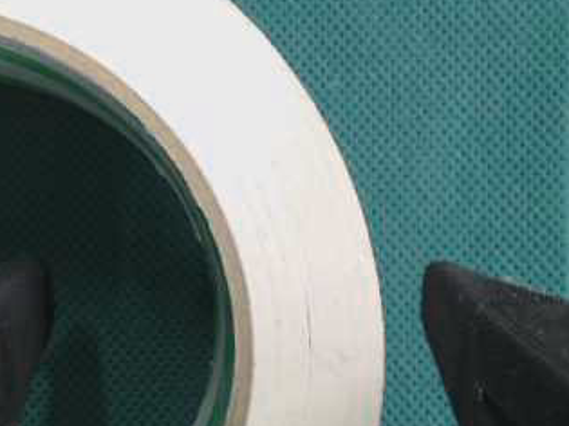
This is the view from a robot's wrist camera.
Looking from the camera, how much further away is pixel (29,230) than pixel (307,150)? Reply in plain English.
3.5 cm farther.
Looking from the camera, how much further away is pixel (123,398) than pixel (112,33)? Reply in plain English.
3.9 cm farther.
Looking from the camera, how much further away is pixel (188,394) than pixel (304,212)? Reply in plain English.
3.8 cm farther.
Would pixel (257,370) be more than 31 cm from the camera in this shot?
No.
